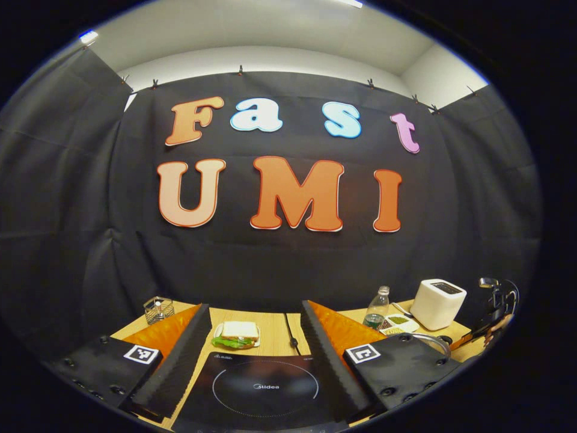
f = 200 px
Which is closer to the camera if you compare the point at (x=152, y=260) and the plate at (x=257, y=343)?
The plate at (x=257, y=343) is nearer.

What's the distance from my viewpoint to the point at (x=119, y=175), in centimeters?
Estimated at 60.9 cm.

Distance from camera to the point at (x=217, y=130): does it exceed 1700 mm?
nope

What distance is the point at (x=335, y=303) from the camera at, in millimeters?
About 716 mm.

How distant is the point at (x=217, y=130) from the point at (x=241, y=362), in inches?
Roughly 36.1 in.

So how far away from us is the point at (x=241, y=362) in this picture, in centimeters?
It's 30.7 cm away.

